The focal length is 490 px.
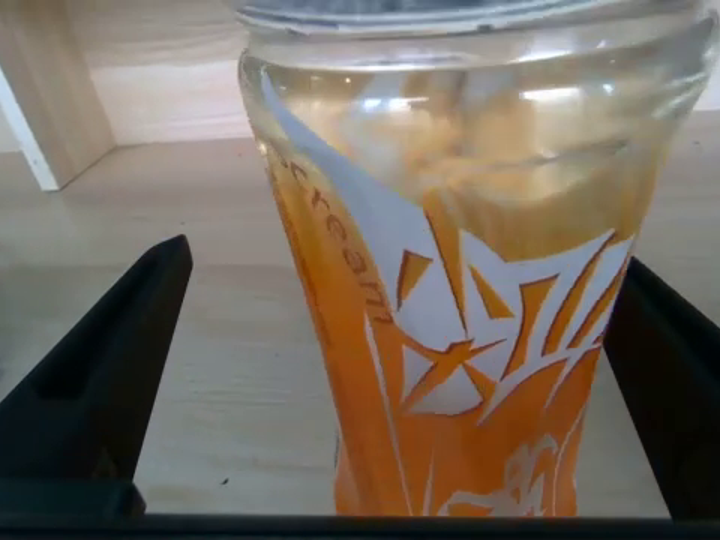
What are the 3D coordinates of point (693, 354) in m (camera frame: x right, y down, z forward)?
(0.058, 0.015, 0.086)

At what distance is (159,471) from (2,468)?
14.8 cm

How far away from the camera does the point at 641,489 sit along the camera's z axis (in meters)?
0.17

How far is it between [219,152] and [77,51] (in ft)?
0.55

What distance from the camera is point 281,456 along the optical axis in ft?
0.65

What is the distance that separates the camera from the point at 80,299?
0.30 metres

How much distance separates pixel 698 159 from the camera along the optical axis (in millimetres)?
367

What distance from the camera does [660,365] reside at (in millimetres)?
91

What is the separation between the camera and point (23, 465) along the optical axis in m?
0.07

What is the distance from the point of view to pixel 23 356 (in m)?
0.27

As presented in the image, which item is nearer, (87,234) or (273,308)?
(273,308)

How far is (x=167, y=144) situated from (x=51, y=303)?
261mm

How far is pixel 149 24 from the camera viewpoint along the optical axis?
45.0cm

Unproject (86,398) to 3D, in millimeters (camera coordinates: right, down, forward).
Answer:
(-43, 20, 77)

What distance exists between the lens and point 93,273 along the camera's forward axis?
32.6 cm

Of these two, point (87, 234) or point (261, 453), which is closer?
point (261, 453)

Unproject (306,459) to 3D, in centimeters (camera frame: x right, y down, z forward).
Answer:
(-2.1, 7.6, 19.7)

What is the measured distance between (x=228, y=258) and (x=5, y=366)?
13.6 centimetres

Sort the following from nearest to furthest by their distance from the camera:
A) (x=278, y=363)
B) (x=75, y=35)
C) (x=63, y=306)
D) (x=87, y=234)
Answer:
(x=278, y=363) < (x=63, y=306) < (x=87, y=234) < (x=75, y=35)

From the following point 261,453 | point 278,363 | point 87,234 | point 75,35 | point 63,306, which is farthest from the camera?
point 75,35

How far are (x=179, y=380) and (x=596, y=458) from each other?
0.18 metres

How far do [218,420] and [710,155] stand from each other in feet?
1.27

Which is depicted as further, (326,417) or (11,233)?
(11,233)
